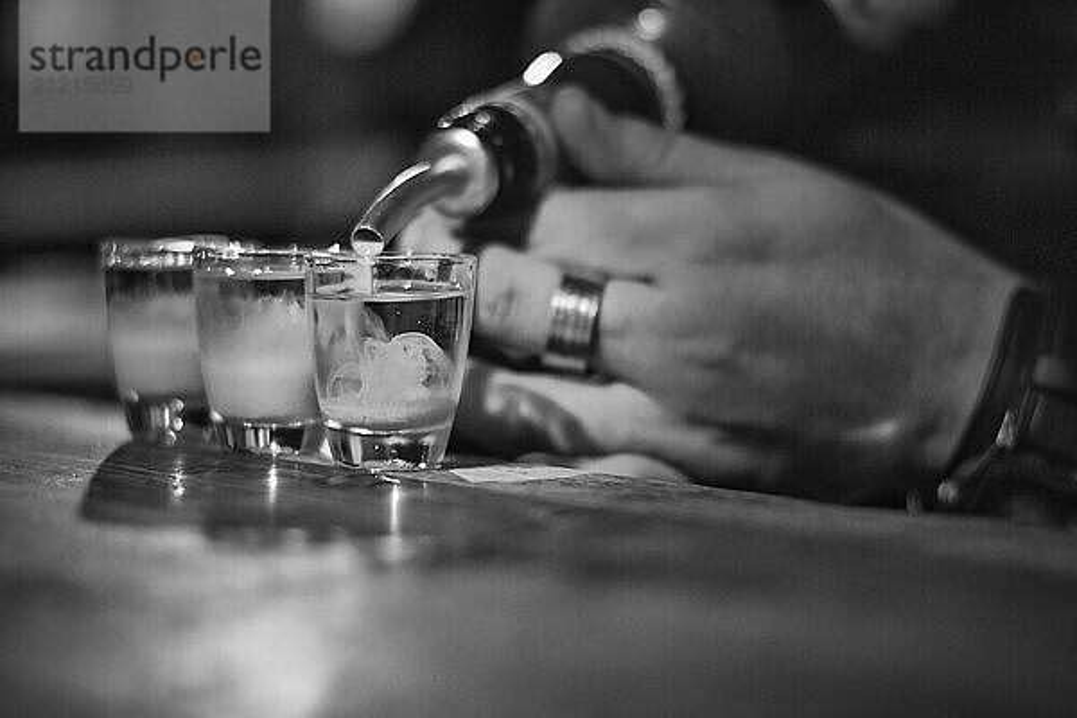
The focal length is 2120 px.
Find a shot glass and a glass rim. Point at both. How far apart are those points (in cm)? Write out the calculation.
Shot glass: at (390, 354), depth ≈ 51.9 cm
Glass rim: at (401, 257), depth ≈ 52.4 cm
Difference across the image ≈ 2.4 cm
Depth difference = 52.4 − 51.9 = 0.5 cm
Total distance = √(difference across the image² + depth difference²) = √(2.4² + 0.5²) = 2.5 cm
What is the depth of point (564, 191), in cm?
63.6
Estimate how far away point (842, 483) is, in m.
0.623
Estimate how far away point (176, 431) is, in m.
0.581
